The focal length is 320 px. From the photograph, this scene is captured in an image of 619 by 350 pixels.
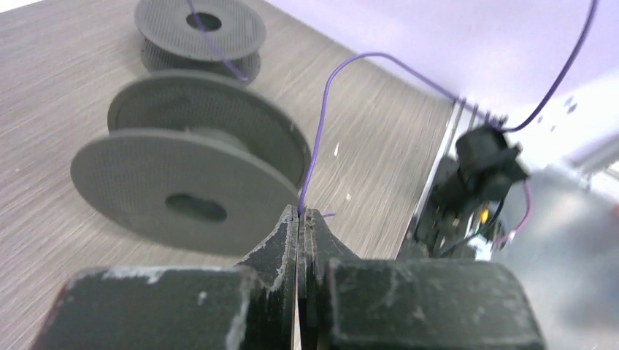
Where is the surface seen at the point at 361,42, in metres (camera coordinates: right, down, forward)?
(0.117, -0.299, 0.705)

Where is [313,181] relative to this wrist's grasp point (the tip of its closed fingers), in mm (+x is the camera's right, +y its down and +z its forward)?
(9, -10, 312)

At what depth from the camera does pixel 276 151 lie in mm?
297

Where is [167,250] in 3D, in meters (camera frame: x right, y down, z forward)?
(-0.159, 0.084, 0.352)

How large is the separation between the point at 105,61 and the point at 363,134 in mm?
430

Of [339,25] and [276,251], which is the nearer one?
[276,251]

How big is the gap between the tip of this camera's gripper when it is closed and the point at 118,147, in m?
0.148

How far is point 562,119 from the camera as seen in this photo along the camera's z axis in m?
0.355

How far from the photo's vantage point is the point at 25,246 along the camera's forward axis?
12.51 inches

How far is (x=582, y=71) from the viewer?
553 millimetres

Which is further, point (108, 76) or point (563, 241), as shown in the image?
point (563, 241)

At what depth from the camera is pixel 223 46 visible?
47.9 cm

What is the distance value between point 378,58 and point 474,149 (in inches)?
14.76

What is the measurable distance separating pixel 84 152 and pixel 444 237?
1.435 ft

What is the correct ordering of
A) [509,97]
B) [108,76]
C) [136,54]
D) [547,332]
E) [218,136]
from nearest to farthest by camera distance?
[218,136] → [547,332] → [108,76] → [136,54] → [509,97]

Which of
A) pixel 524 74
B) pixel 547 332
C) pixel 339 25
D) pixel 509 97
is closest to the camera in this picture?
pixel 547 332

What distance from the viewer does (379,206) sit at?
468mm

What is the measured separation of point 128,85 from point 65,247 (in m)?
0.197

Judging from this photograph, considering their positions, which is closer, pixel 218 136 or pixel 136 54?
pixel 218 136

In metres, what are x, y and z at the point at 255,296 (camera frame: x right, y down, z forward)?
(-0.006, 0.014, 0.036)

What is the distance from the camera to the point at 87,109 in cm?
42.8

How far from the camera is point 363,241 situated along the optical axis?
42.6 centimetres

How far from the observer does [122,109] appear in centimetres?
27.0

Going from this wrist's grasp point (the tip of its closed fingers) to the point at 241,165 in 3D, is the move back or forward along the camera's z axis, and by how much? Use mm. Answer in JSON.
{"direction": "forward", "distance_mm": 71}

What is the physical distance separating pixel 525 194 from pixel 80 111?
2.395 feet

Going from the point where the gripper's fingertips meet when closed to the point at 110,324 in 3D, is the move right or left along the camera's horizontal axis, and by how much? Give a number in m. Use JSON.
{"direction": "left", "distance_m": 0.016}

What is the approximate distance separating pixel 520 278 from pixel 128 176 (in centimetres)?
52.0
